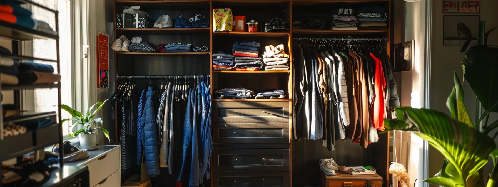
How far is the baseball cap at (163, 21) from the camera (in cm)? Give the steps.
Endpoints: (153, 27), (173, 25)
Physical size ~ 19.6 cm
Size in pixels = sqrt((173 - 153)**2 + (27 - 25)**2) = 20 px
Focal length ~ 310 px
Depth = focal length * physical size / size in pixels = 310 * 19.6 / 20 = 303.8 cm
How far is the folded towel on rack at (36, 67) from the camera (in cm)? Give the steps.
Endpoints: (18, 67), (53, 68)
Physical size ~ 16.6 cm
Size in pixels = sqrt((53 - 18)**2 + (68 - 67)**2) = 35 px
Depth = focal length * physical size / size in pixels = 310 * 16.6 / 35 = 147.0 cm
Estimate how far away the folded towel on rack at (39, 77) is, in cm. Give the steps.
Endpoints: (18, 77), (61, 77)
Physical size ~ 19.9 cm
Size in pixels = 61 - 18 = 43 px
Depth = focal length * physical size / size in pixels = 310 * 19.9 / 43 = 143.5 cm
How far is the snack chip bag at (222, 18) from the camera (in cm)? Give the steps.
Endpoints: (222, 8), (222, 31)
Physical size ~ 22.0 cm
Size in pixels = 31 - 8 = 23 px
Depth = focal length * physical size / size in pixels = 310 * 22.0 / 23 = 296.5 cm
